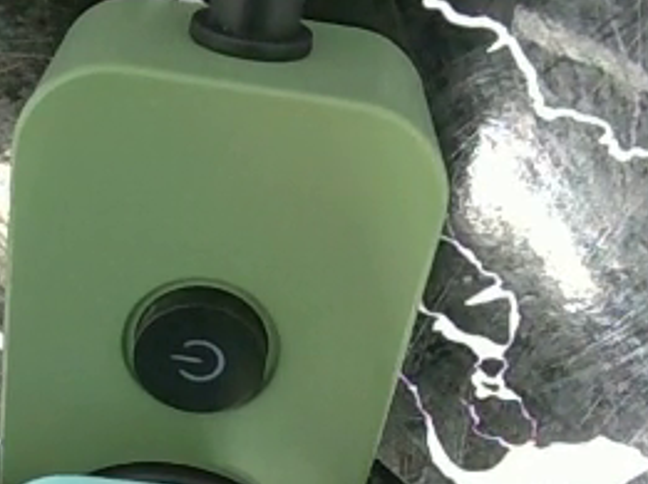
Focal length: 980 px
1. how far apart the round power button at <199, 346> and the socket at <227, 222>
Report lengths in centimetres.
1.5 cm
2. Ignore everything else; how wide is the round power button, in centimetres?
1.5 cm
